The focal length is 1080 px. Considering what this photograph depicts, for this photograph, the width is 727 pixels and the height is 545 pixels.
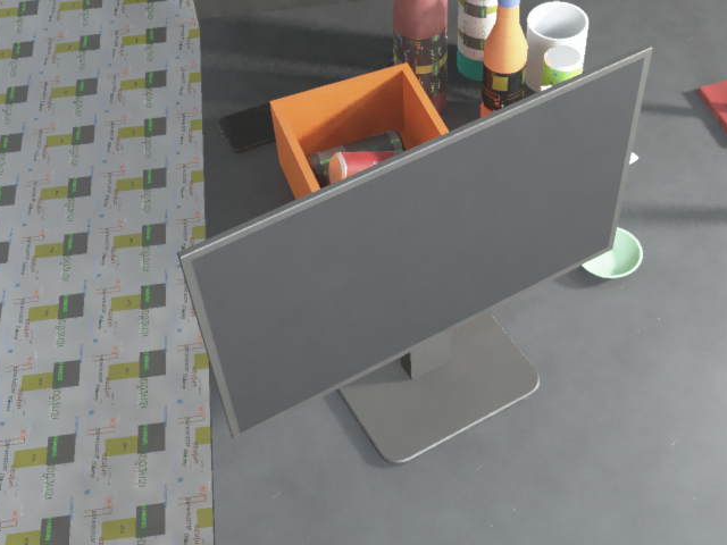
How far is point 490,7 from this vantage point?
5.060 feet

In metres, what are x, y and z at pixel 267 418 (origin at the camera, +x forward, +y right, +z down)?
(1.185, -0.105, 0.159)

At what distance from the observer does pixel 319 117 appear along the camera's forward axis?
1508 mm

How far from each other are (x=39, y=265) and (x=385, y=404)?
5.012 ft

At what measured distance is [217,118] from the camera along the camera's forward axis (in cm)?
162.9

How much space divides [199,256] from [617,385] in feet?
1.944

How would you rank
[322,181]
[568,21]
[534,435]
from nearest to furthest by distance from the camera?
[534,435] → [322,181] → [568,21]

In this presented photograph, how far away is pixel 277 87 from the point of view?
1664 mm

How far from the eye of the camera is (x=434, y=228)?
1098 millimetres

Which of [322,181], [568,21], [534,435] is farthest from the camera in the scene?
[568,21]

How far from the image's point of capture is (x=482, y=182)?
1.084 m

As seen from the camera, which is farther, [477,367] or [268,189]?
[268,189]

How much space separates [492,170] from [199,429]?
4.467 ft

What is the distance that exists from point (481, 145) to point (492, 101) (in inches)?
20.23

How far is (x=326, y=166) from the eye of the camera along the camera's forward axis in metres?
1.484

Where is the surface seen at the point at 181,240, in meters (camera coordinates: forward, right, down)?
(2.610, -0.437, -0.078)

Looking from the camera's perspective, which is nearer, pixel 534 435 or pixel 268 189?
pixel 534 435

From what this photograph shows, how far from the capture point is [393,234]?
1.069 metres

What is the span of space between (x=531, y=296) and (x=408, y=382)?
0.681ft

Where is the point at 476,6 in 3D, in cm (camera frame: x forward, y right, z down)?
(154.4, 16.1, -38.1)

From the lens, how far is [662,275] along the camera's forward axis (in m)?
1.401

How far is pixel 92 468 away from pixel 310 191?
1.117 meters
